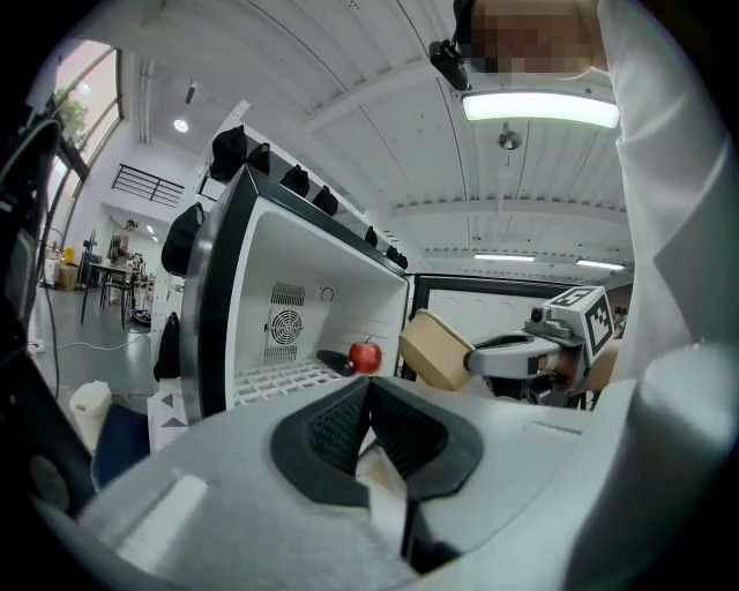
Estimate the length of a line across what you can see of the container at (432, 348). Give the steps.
Physical size ≈ 9.0 cm
Edge pixels: (405, 328), (468, 380)
Size in the image = √((468 − 405)² + (380 − 328)²) = 82 px
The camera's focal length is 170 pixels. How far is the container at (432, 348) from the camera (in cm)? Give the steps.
Depth = focal length × physical size / size in the image = 170 × 9.0 / 82 = 18.7 cm
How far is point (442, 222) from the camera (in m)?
2.991
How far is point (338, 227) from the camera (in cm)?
20.9
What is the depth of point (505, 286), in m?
0.291
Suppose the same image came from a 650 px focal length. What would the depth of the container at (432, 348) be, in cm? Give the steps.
Depth = focal length × physical size / size in the image = 650 × 9.0 / 82 = 71.3 cm
